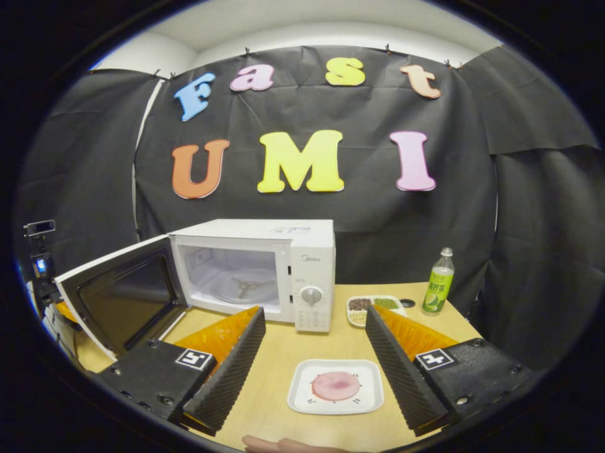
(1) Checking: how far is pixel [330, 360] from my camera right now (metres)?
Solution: 0.297 m
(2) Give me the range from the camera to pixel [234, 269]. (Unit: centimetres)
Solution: 67.1 cm
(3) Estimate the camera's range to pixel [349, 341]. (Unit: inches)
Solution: 14.6 in
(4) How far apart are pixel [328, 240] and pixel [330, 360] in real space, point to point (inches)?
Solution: 10.7 in
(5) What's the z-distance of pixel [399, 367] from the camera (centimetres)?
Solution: 6.5 cm
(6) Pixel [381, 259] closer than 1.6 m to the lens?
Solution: Yes
